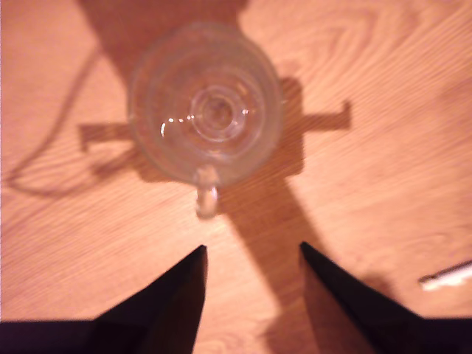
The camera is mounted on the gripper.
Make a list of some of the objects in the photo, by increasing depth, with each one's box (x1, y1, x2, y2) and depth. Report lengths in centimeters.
- clear glass mug: [128, 24, 282, 218]; 24.3 cm
- white pen: [419, 260, 472, 291]; 26.3 cm

